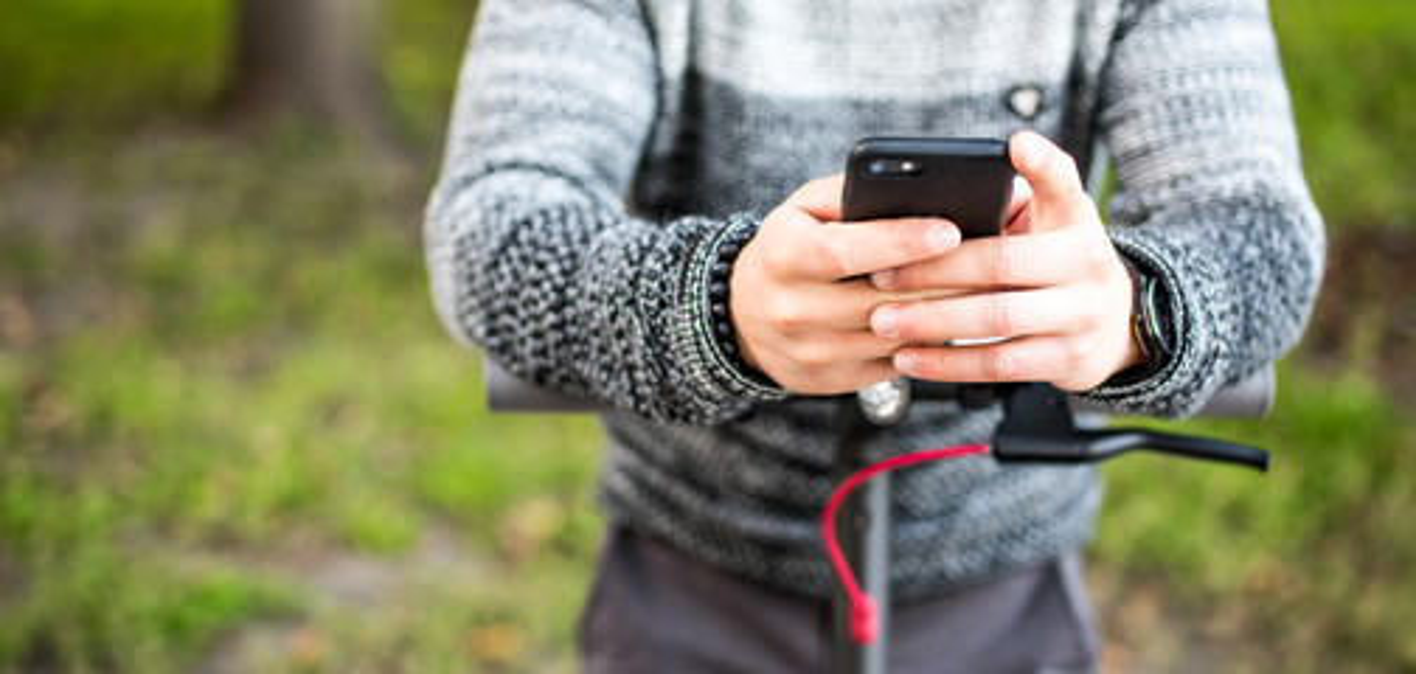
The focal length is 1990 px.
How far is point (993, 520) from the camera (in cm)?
114.7
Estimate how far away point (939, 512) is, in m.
1.14
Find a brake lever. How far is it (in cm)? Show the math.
Location: (1074, 445)
Endpoints: (998, 425), (1268, 459)
Size in pixels = sqrt((1268 - 998)^2 + (459 - 425)^2) = 272 px
True size: about 12.8 cm
Distance = focal length * true size / size in pixels = 1990 * 12.8 / 272 = 93.6 cm
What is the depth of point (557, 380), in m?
0.95
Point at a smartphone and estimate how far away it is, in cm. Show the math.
Location: (931, 181)
Endpoints: (847, 178), (1012, 183)
Size in pixels = sqrt((1012 - 847)^2 + (183 - 178)^2) = 165 px
True size: about 6.3 cm
Distance = focal length * true size / size in pixels = 1990 * 6.3 / 165 = 76.0 cm
